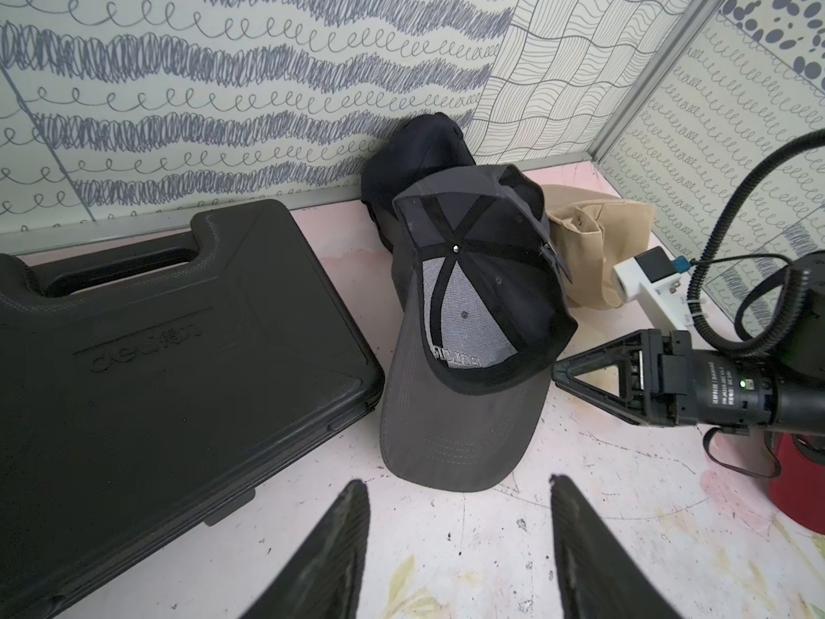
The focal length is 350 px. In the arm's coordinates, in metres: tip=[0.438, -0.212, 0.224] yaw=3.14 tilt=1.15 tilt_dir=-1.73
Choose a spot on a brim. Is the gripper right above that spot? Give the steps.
Brim: at (453, 440)
Going straight down, the gripper lands at: (365, 553)
Offset right in the image ≈ 0.058 m
Offset up in the image ≈ 0.072 m
Image right, in the arm's axes = (cos(yaw), sin(yaw)) = (cos(3.14), sin(3.14)) = (-1.000, 0.002)
Image up, in the arm's axes = (-sin(yaw), cos(yaw)) = (-0.002, -1.000)
Move = offset right × image right + offset up × image up = 0.058 × (-1.000, 0.002) + 0.072 × (-0.002, -1.000) = (-0.058, -0.072) m
Goal = tip + move = (0.438, -0.212) + (-0.058, -0.072) = (0.380, -0.284) m
Length of the move = √((-0.058)² + (-0.072)²) = 0.092 m
Lined up (within 0.02 m)? 0.092 ≥ 0.02, so no
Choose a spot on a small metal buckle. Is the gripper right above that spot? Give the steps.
Small metal buckle: at (548, 251)
Going straight down, the gripper lands at: (365, 553)
Offset right in the image ≈ 0.111 m
Offset up in the image ≈ 0.199 m
Image right, in the arm's axes = (cos(yaw), sin(yaw)) = (cos(3.14), sin(3.14)) = (-1.000, 0.002)
Image up, in the arm's axes = (-sin(yaw), cos(yaw)) = (-0.002, -1.000)
Move = offset right × image right + offset up × image up = 0.111 × (-1.000, 0.002) + 0.199 × (-0.002, -1.000) = (-0.111, -0.199) m
Goal = tip + move = (0.438, -0.212) + (-0.111, -0.199) = (0.327, -0.411) m
Length of the move = √((-0.111)² + (-0.199)²) = 0.228 m
Lined up (within 0.02 m)? 0.228 ≥ 0.02, so no
